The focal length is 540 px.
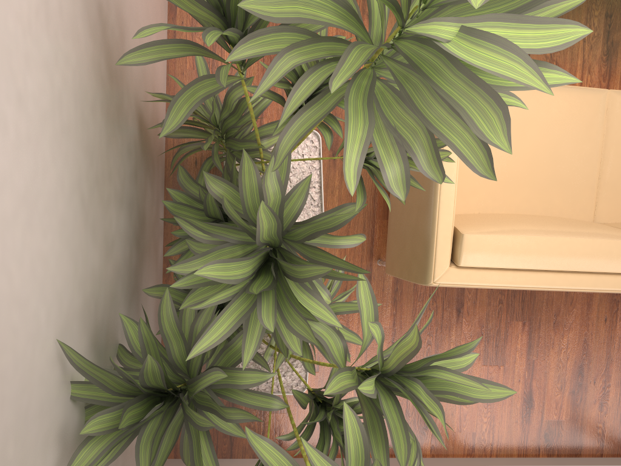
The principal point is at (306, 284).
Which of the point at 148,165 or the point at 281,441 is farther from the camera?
the point at 281,441

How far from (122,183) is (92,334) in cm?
54

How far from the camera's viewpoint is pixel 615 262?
198cm

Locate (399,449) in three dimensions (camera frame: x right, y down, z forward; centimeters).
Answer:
(23, 40, 131)

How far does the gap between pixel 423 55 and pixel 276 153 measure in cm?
37

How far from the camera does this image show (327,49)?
103 centimetres

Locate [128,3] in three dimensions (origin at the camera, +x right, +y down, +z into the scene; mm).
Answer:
(-568, -898, 1706)

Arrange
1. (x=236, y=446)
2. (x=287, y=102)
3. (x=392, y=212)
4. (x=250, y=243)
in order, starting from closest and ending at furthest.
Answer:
(x=287, y=102) → (x=250, y=243) → (x=392, y=212) → (x=236, y=446)

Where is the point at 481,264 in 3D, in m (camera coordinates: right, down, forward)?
(0.63, -0.07, 1.93)

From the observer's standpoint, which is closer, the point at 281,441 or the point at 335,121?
the point at 335,121

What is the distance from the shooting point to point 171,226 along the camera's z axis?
2.59 meters

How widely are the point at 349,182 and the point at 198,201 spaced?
3.23ft

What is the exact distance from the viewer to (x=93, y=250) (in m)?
1.42

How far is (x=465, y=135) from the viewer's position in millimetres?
1023

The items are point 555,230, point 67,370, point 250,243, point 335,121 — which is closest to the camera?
point 67,370

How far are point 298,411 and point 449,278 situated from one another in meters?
1.20

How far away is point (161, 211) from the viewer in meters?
2.51

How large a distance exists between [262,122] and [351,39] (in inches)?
23.2

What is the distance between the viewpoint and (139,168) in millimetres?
1966

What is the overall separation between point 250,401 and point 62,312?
62cm

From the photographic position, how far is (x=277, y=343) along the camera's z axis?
1559mm

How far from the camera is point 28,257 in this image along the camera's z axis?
39.0 inches

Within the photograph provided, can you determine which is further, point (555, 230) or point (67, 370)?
point (555, 230)
